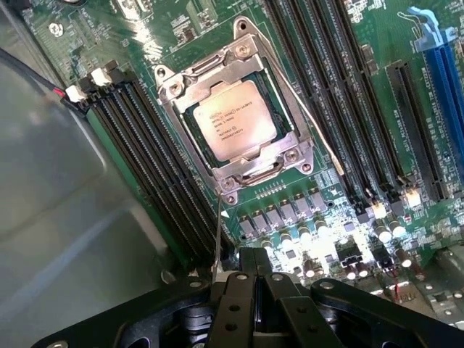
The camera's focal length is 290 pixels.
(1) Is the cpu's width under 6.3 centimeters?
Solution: yes
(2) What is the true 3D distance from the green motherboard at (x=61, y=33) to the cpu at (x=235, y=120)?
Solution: 12.2 centimeters
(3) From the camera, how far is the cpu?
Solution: 17.6 centimeters
